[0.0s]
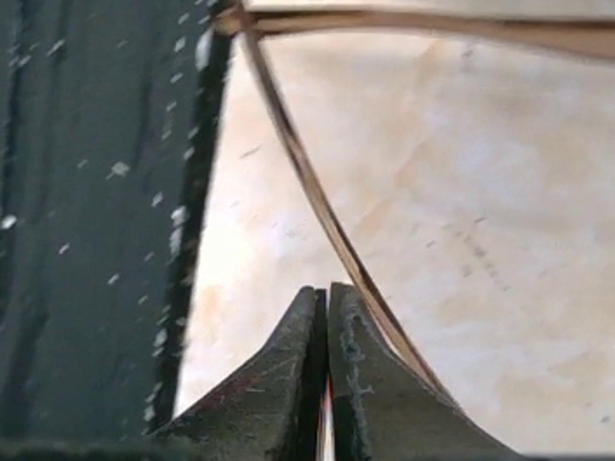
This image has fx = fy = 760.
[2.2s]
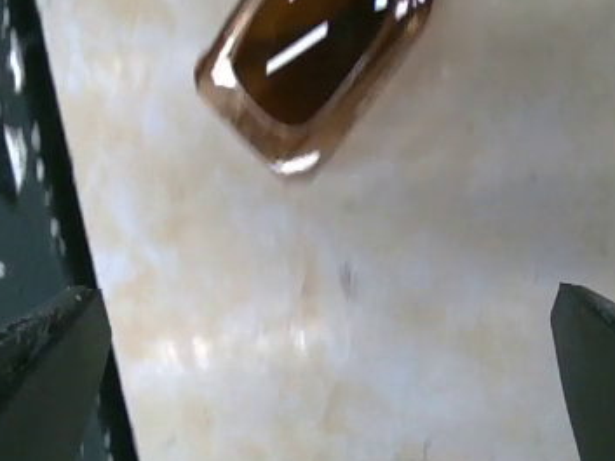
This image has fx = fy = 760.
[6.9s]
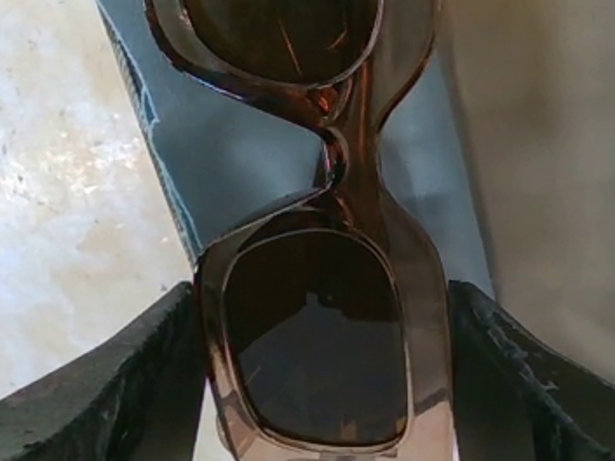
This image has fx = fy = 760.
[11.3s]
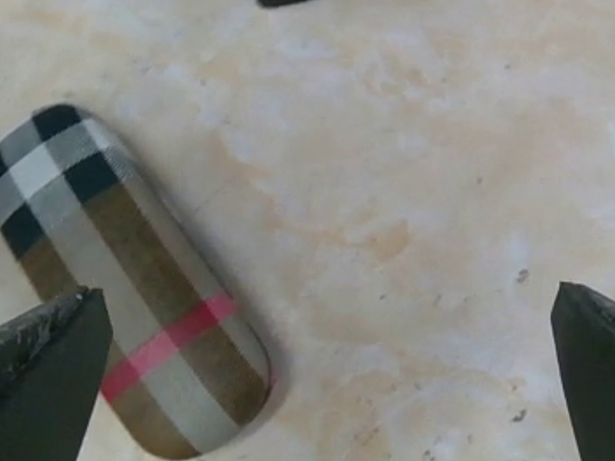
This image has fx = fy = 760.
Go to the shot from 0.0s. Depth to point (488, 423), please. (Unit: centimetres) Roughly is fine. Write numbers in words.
Twenty-eight centimetres.
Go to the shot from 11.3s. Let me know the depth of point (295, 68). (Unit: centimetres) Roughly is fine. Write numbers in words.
Thirty-four centimetres.
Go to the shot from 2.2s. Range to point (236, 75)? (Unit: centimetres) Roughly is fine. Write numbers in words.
Twenty centimetres.
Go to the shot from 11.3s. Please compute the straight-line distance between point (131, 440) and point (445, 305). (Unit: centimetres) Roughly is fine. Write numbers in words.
Fourteen centimetres.
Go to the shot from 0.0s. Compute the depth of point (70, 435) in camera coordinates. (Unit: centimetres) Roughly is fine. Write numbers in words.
Twenty-nine centimetres.
